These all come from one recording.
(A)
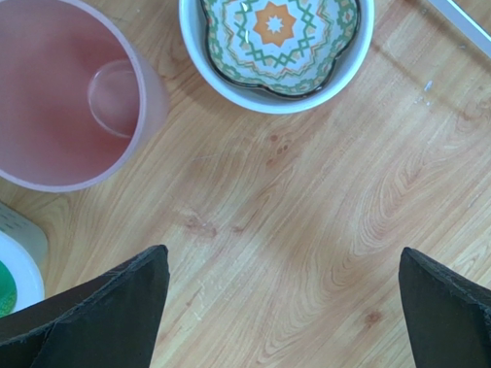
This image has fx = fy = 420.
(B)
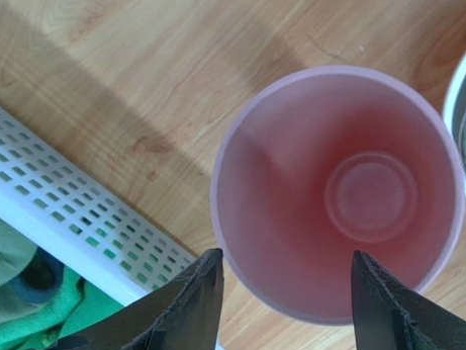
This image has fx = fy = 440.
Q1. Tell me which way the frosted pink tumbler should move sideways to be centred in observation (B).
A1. left

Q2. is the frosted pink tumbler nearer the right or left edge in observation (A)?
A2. left

